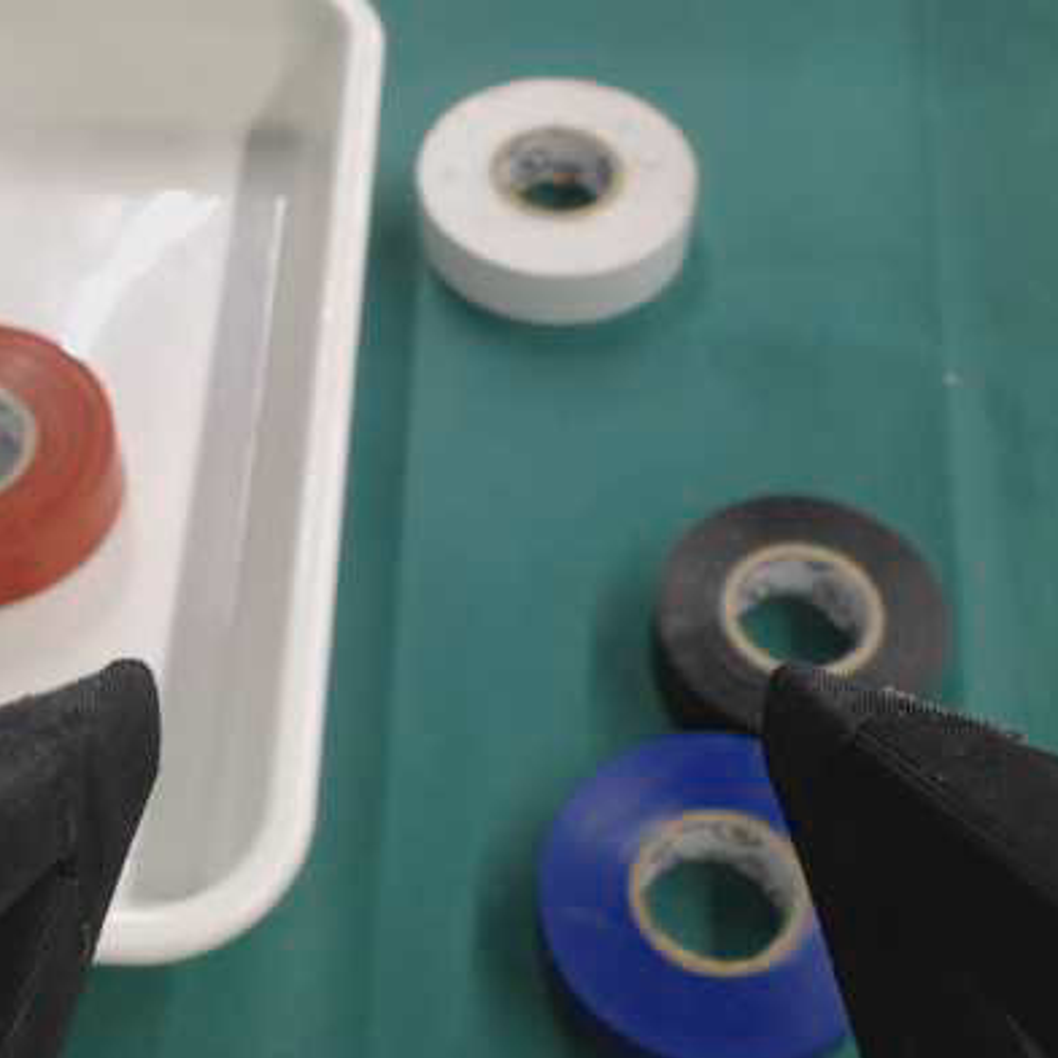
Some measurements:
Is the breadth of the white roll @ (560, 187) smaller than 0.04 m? No.
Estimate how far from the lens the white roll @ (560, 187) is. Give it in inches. ~19.3 in.
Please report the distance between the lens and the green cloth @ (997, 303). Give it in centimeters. ~47.0 cm.
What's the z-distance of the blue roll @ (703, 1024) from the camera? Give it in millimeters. ~339 mm.
